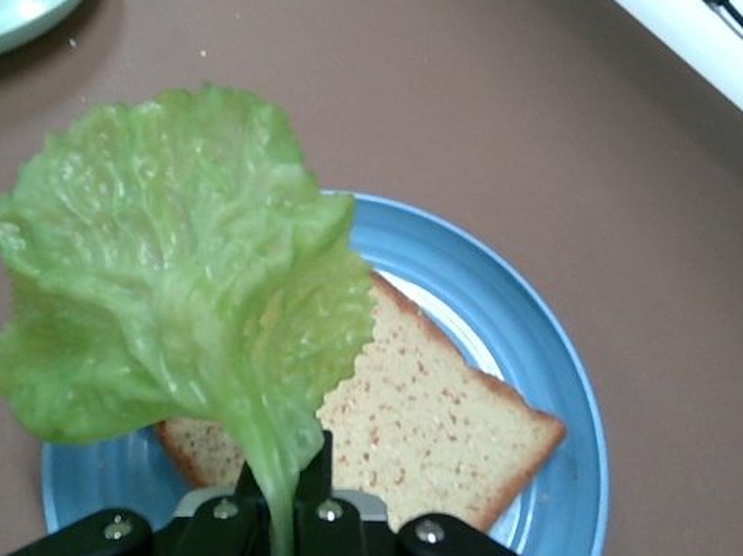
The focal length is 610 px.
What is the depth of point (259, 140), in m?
0.149
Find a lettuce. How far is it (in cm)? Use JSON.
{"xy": [190, 283], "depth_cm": 13.5}
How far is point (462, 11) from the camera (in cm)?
40.9
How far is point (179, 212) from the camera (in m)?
0.142
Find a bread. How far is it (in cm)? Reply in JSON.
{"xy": [434, 437], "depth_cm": 21.6}
